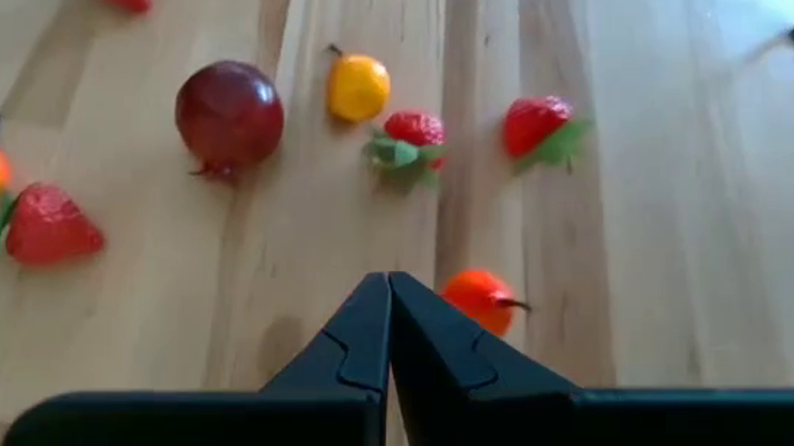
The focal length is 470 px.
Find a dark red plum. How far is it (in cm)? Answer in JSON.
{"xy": [229, 112], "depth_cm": 19.1}
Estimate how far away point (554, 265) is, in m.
0.228
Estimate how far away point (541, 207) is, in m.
0.238
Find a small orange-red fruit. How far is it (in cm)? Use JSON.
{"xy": [478, 295], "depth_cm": 19.6}
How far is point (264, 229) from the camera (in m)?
0.218
